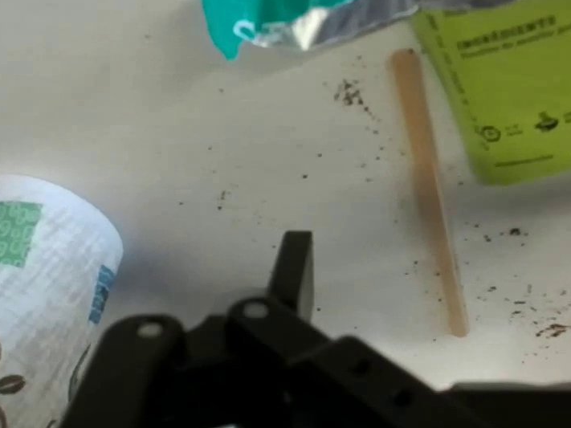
shallower of pixel (514, 329) and pixel (152, 319) ... pixel (152, 319)
pixel (125, 175) depth from viewpoint ... 21.3 centimetres
pixel (430, 409) depth ... 8.0 centimetres
camera depth of pixel (327, 295) ... 24.6 centimetres
